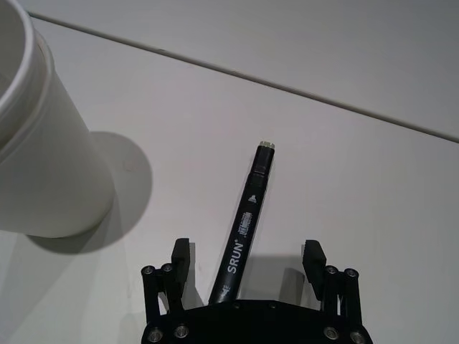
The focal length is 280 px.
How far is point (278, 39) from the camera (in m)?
0.288
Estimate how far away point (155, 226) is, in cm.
19.9
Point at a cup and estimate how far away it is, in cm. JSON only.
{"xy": [56, 183], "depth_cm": 12.9}
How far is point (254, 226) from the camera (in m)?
0.190
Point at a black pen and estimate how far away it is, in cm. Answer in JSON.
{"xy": [225, 289], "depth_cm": 16.9}
